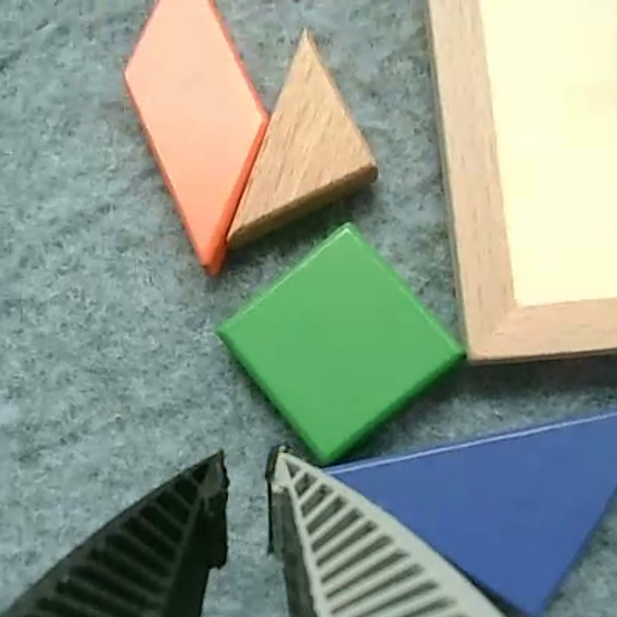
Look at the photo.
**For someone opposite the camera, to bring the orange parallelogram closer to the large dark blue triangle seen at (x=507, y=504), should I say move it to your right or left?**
left

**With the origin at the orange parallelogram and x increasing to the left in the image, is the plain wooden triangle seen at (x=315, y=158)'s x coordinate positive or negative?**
negative

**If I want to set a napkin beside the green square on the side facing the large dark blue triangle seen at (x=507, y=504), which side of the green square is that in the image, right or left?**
right

